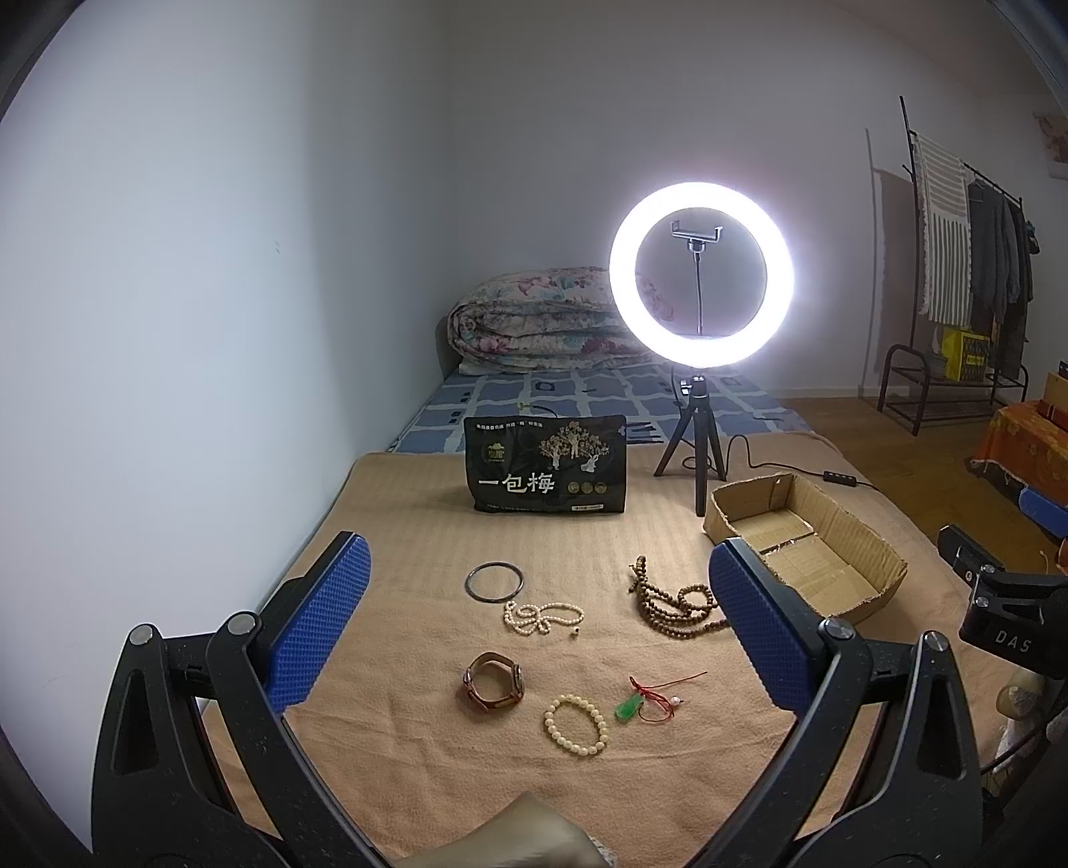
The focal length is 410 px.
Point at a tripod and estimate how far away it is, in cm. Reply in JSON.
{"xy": [700, 428], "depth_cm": 58.3}
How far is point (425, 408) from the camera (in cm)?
112.0
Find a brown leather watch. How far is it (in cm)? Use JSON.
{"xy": [493, 680], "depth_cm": 34.3}
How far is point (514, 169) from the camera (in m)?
1.491
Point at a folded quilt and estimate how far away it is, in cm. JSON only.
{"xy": [534, 320], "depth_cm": 130.2}
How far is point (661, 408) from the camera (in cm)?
101.2
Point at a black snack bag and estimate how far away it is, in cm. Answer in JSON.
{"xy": [547, 473], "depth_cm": 59.7}
